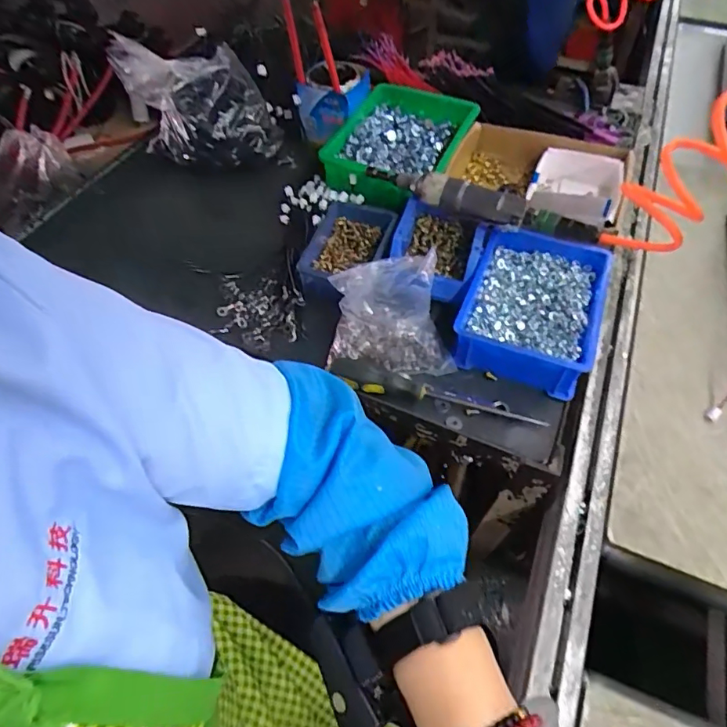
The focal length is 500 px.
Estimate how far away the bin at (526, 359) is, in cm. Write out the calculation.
Edges: (561, 239), (514, 382)
Actual span ≈ 18.2 cm
Apparent span = √((561 − 514)² + (382 − 239)²) = 151 px
Depth = focal length × actual span ÷ apparent span = 500 × 18.2 ÷ 151 = 60.3 cm
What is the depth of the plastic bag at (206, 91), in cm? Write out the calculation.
Edges: (111, 35), (278, 153)
Actual span ≈ 31.3 cm
Apparent span = √((278 − 111)² + (153 − 35)²) = 204 px
Depth = focal length × actual span ÷ apparent span = 500 × 31.3 ÷ 204 = 76.7 cm
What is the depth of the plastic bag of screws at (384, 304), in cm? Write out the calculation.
Edges: (327, 362), (455, 363)
Actual span ≈ 15.0 cm
Apparent span = √((455 − 327)² + (363 − 362)²) = 128 px
Depth = focal length × actual span ÷ apparent span = 500 × 15.0 ÷ 128 = 58.6 cm
